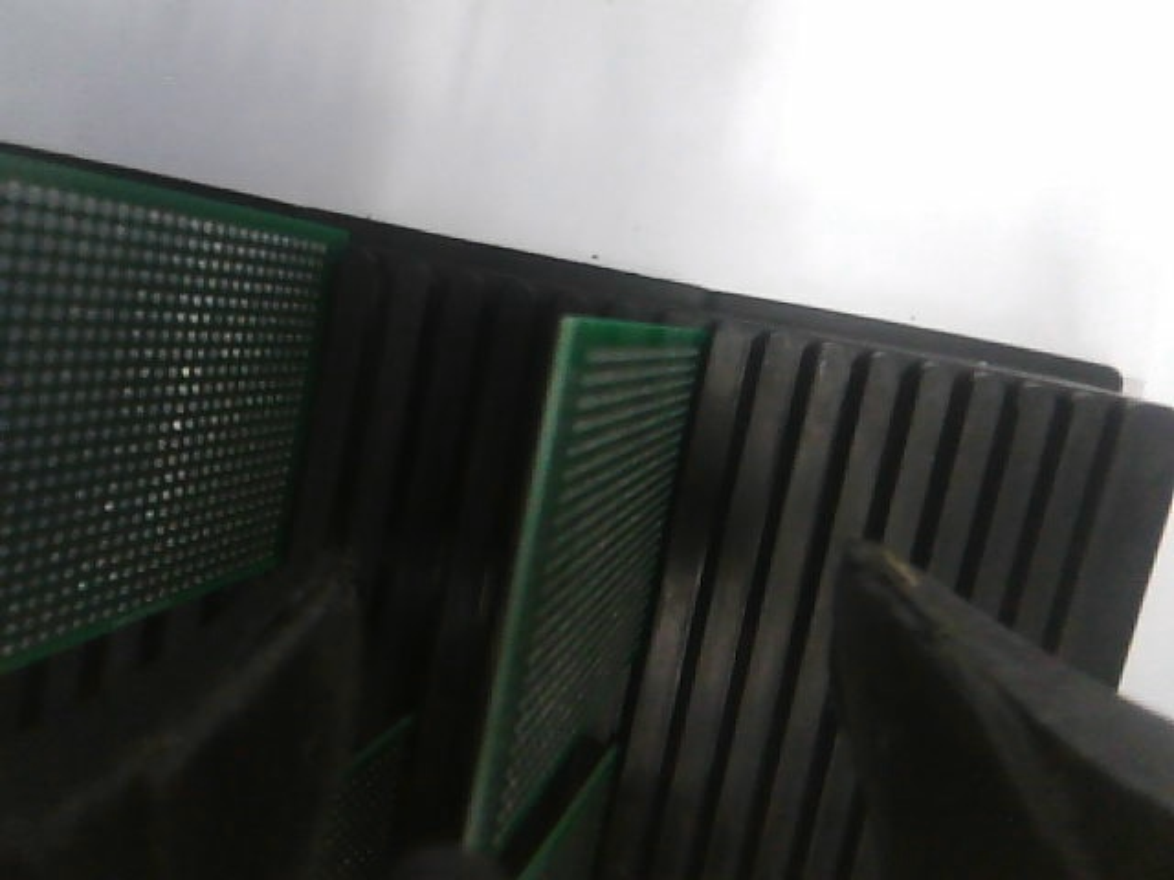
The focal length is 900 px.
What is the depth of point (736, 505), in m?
0.16
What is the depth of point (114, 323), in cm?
11.3
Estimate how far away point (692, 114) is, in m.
0.20
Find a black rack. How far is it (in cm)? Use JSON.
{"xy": [881, 477], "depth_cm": 16.5}
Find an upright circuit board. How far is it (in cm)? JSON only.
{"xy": [591, 550], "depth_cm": 11.4}
